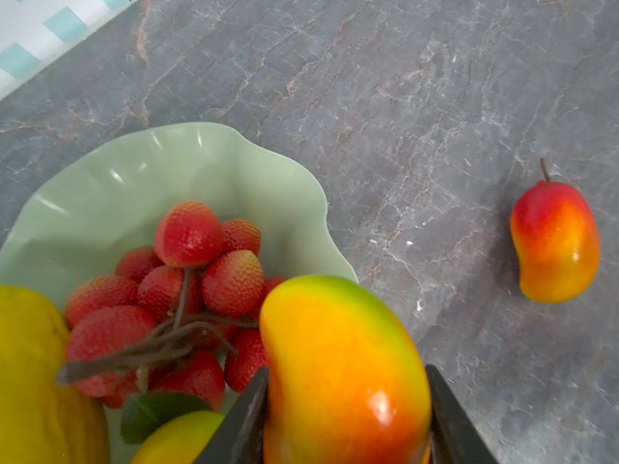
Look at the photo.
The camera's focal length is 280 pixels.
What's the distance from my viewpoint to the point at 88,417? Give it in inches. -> 6.1 in
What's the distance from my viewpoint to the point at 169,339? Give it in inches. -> 5.3 in
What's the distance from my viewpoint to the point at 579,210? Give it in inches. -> 6.8 in
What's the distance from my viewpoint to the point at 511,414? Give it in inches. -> 7.5 in
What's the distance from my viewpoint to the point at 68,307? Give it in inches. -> 6.8 in
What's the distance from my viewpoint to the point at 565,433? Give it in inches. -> 7.2 in
